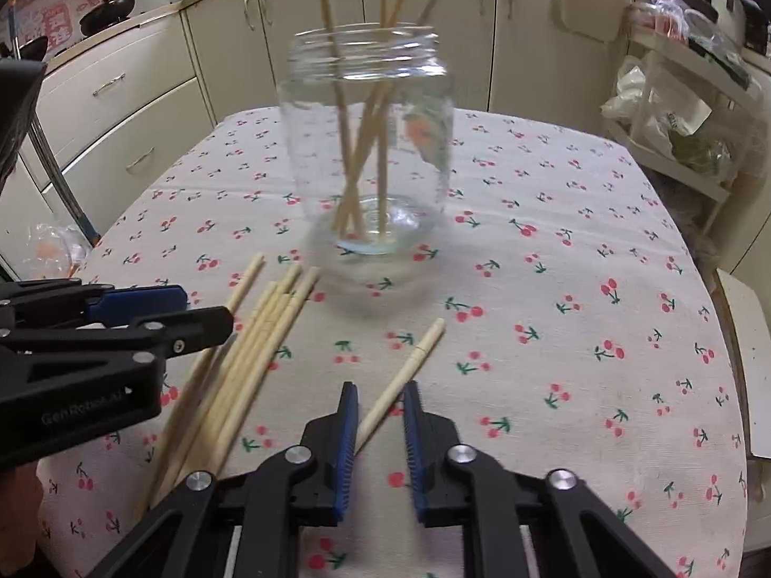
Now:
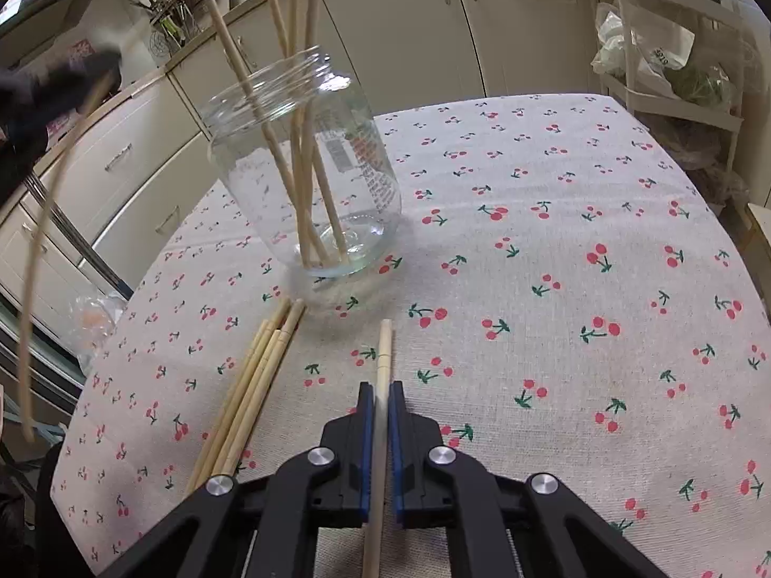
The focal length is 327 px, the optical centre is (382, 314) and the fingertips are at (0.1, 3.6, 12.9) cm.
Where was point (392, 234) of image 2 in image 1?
[427, 225]
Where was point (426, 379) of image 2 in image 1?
[465, 370]
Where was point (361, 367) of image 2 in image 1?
[398, 351]
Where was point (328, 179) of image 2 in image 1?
[387, 154]
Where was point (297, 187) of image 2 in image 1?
[357, 154]
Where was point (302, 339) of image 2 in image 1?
[328, 311]
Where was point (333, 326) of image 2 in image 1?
[364, 304]
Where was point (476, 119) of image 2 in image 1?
[503, 135]
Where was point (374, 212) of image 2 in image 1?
[406, 198]
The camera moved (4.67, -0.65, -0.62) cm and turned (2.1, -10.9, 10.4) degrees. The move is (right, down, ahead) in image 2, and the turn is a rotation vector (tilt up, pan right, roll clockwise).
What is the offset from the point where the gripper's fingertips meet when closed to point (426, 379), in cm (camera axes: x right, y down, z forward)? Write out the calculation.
In image 1: (465, 370)
Lens distortion: small
Without the rotation = (465, 370) rotated by (-2.1, 10.9, -10.4) degrees = (547, 364)
Disparity in x = 547 − 426 = 121 px
Pixels from centre = 547 − 382 = 165 px
Depth = (focal length × move right − pixels from centre × move ahead) / disparity = (327 × 4.67 − 165 × (-0.62)) / 121 = (1527.09 − (-102.3)) / 121 = 1629.39 / 121 = 13.5 cm
Right of the camera = (x − centre x) × depth / focal length = (426 − 382) × 13.5 / 327 = 1.8 cm
Down from the camera = (y − centre y) × depth / focal length = (379 − 314) × 13.5 / 327 = 2.7 cm
Offset = (right, down, depth) − fingertips = (1.8, 2.7, 13.5) − (0.1, 3.6, 12.9) = (1.7, -0.9, 0.6) cm
Between the fingers? maybe
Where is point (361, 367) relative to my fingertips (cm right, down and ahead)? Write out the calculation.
In image 1: (398, 351)
Lens distortion: small
Without the rotation = (398, 351) rotated by (-2.1, 10.9, -10.4) degrees = (469, 355)
Disparity in x = 469 − 361 = 108 px
Pixels from centre = 469 − 382 = 87 px
Depth = (focal length × move right − pixels from centre × move ahead) / disparity = (327 × 4.67 − 87 × (-0.62)) / 108 = (1527.09 − (-53.94)) / 108 = 1581.03 / 108 = 14.6 cm
Right of the camera = (x − centre x) × depth / focal length = (361 − 382) × 14.6 / 327 = -0.9 cm
Down from the camera = (y − centre y) × depth / focal length = (367 − 314) × 14.6 / 327 = 2.4 cm
Offset = (right, down, depth) − fingertips = (-0.9, 2.4, 14.6) − (0.1, 3.6, 12.9) = (-1.0, -1.2, 1.7) cm
Between the fingers? no
